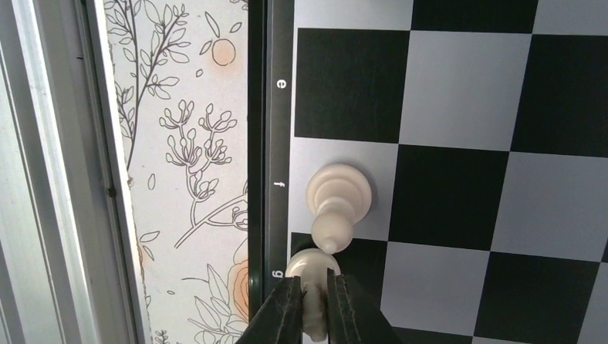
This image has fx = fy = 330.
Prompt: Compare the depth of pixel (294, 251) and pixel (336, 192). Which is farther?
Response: pixel (294, 251)

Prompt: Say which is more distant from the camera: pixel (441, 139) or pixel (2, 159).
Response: pixel (2, 159)

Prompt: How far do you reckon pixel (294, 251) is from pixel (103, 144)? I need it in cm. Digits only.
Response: 9.9

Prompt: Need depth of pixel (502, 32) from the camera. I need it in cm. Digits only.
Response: 8.7

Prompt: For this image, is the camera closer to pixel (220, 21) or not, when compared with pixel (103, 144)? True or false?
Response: true

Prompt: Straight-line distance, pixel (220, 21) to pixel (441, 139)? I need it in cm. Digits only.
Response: 8.3

